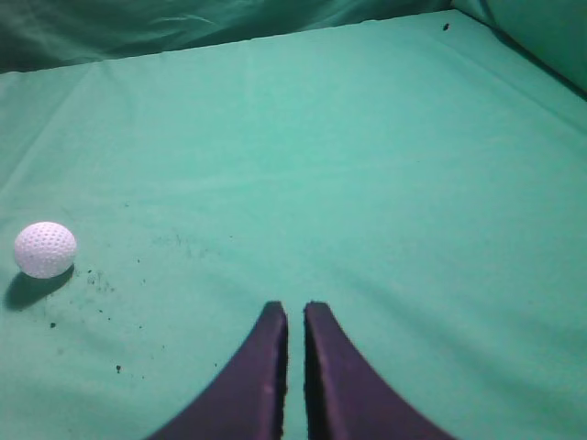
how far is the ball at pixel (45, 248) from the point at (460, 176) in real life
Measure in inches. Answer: 12.5
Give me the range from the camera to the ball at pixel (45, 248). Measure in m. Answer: 0.312
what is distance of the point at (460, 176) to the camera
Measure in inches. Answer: 14.6
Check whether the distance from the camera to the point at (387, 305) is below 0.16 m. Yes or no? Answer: No
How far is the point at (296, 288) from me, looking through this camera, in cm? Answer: 29.5
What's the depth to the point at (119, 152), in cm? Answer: 47.2
